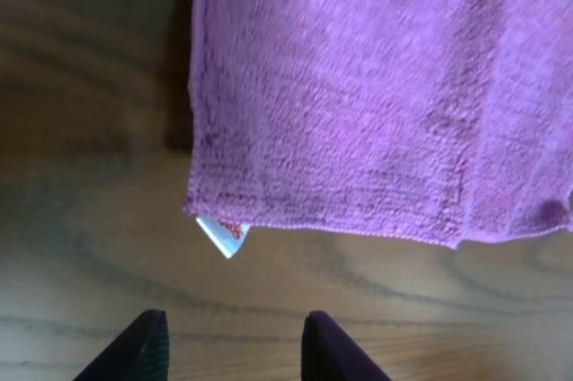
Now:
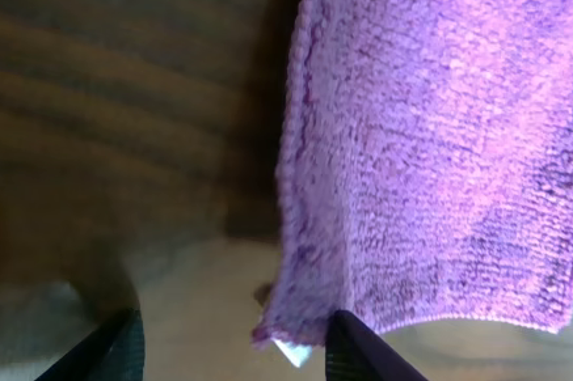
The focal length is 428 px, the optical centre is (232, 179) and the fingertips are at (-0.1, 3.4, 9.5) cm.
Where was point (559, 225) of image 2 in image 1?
[445, 159]
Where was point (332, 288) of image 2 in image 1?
[236, 170]
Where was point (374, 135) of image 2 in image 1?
[271, 78]
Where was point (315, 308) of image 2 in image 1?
[224, 183]
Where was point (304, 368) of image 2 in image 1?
[236, 260]
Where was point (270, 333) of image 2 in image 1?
[193, 200]
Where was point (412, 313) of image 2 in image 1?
[323, 222]
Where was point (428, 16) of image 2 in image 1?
out of view
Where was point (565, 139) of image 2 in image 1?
[441, 91]
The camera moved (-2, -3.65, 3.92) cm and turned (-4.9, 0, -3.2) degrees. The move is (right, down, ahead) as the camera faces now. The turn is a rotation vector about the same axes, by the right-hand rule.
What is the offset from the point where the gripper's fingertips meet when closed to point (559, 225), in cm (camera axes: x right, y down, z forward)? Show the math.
In image 1: (445, 159)
Lens distortion: small
Without the rotation = (445, 159) rotated by (4.9, 0, 3.2) degrees = (448, 134)
Parallax in x = 448 - 559 = -111 px
Pixels from centre = 448 - 232 = 216 px
Depth = (focal length * move right - pixels from centre * move ahead) / parallax = (428 * (-2) - 216 * 3.92) / (-111) = (-856 - 846.72) / (-111) = -1702.72 / (-111) = 15.3 cm
Right of the camera ~ 11.9 cm
Down from the camera ~ 1.7 cm
Offset = (right, down, depth) - fingertips = (11.9, 1.7, 15.3) - (-0.1, 3.4, 9.5) = (12.0, -1.7, 5.8) cm
Between the fingers? no
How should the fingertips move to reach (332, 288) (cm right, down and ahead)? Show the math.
In image 1: (236, 170)
Lens distortion: small
Without the rotation = (236, 170) rotated by (4.9, 0, 3.2) degrees = (238, 133)
Parallax in y = 133 - 288 = -155 px
Pixels from centre = 133 - 179 = -46 px
Depth = (focal length * move down - pixels from centre * move ahead) / parallax = (428 * (-3.65) - (-46) * 3.92) / (-155) = (-1562.2 - (-180.32)) / (-155) = -1381.88 / (-155) = 8.9 cm
Right of the camera = (x - centre x) * depth / focal length = (332 - 232) * 8.9 / 428 = 2.1 cm
Down from the camera = (y - centre y) * depth / focal length = (288 - 179) * 8.9 / 428 = 2.3 cm
Offset = (right, down, depth) - fingertips = (2.1, 2.3, 8.9) - (-0.1, 3.4, 9.5) = (2.2, -1.1, -0.6) cm
Between the fingers? maybe
